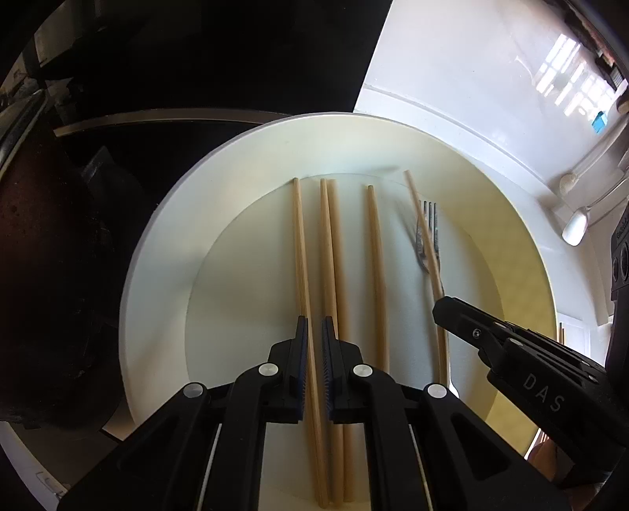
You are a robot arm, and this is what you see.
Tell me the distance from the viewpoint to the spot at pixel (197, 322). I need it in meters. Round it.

The depth is 0.13m.

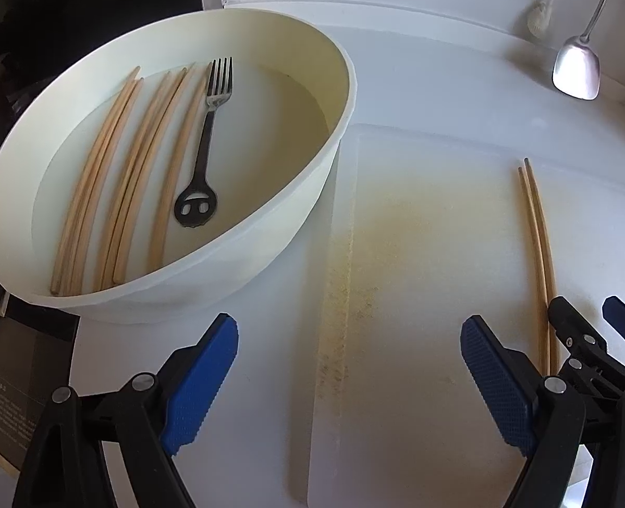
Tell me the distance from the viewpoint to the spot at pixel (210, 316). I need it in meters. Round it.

The depth is 0.18m.

